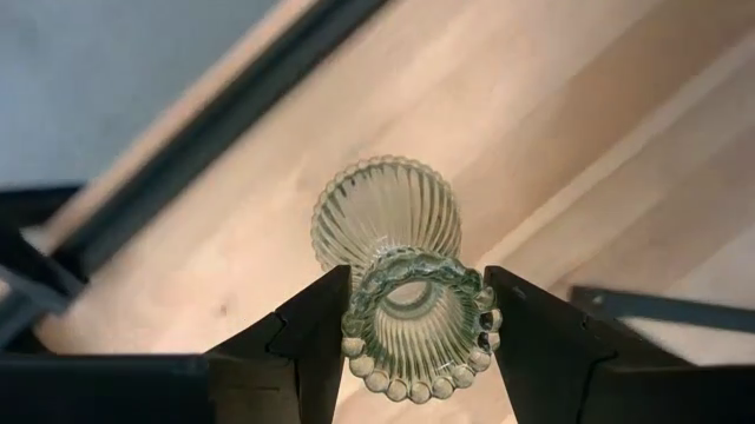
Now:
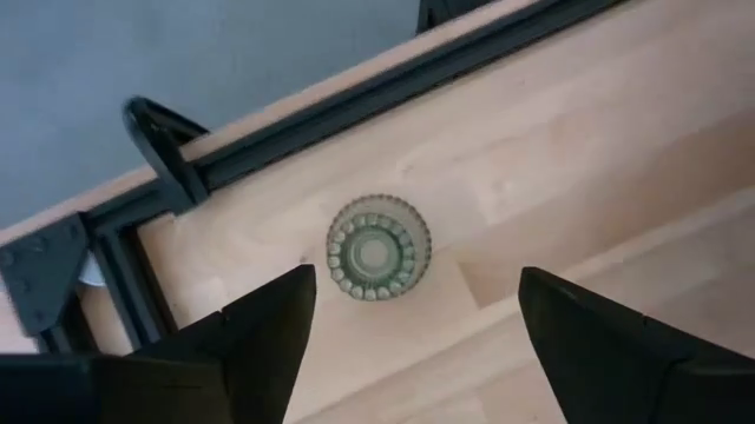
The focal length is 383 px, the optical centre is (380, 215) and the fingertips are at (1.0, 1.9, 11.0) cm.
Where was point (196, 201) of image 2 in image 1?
[72, 294]
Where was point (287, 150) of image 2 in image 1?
[166, 198]
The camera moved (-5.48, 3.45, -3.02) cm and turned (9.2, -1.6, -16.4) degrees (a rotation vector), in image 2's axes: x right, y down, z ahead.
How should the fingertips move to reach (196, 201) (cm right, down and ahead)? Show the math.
In image 1: (72, 294)
Lens distortion: small
Without the rotation = (72, 294) rotated by (-9.2, 1.6, 16.4) degrees = (63, 266)
Shift in x = 63 - 196 = -133 px
Pixels from centre = 63 - 380 = -317 px
Depth = (focal length * move right - pixels from centre * move ahead) / shift = (383 * (-5.48) - (-317) * (-3.02)) / (-133) = (-2098.84 - 957.34) / (-133) = -3056.18 / (-133) = 23.0 cm
Right of the camera: about -11.2 cm
Down from the camera: about -0.8 cm
Offset = (right, down, depth) - fingertips = (-11.2, -0.8, 23.0) - (1.0, 1.9, 11.0) = (-12.2, -2.7, 12.0) cm
Between the fingers? no
